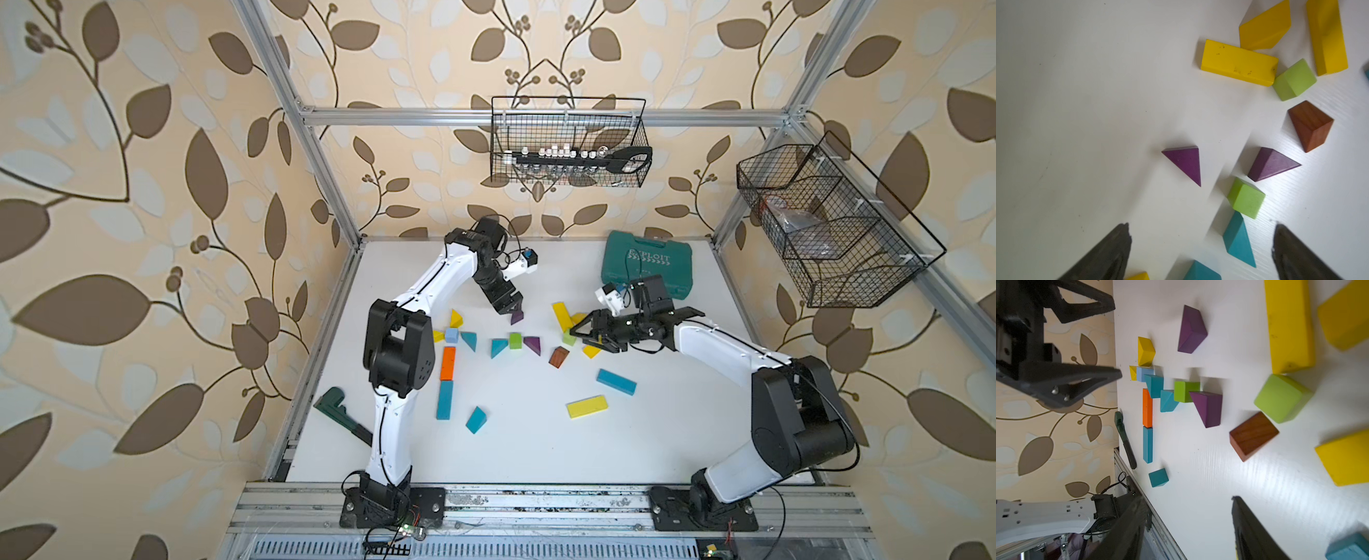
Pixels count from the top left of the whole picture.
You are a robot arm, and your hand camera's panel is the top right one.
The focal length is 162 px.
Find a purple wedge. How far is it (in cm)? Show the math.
Position in the image: (1185, 161)
Edge pixels: (1180, 169), (1199, 149)
Size in the image = sqrt((1199 - 1180)^2 + (169 - 149)^2) = 28 px
Physical size ≈ 3.1 cm
Distance from the camera = focal length * physical size / size in the image = 162 * 3.1 / 28 = 17.9 cm
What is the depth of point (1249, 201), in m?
0.18
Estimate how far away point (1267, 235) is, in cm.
21.5
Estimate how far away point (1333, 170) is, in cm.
21.7
